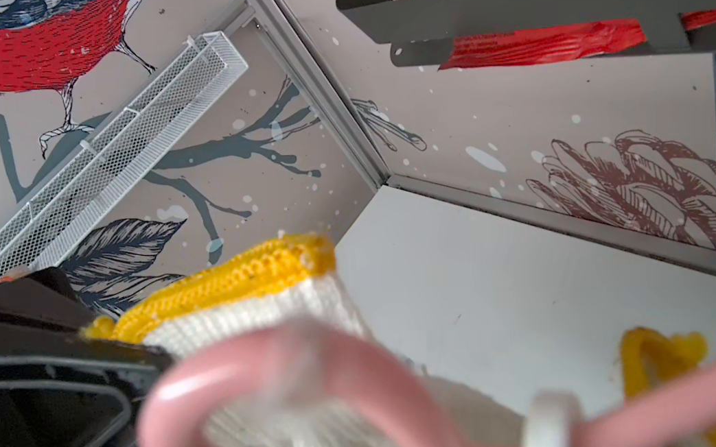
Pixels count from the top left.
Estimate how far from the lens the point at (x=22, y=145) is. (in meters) Close to 0.586 meters.
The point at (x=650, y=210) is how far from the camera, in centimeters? Roughly 50.6 centimeters.
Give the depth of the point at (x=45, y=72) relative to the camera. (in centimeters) 58.4 centimeters from the camera.
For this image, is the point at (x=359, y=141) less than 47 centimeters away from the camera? No.
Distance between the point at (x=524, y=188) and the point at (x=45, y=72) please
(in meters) Around 0.637 meters.
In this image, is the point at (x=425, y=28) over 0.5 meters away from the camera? No.
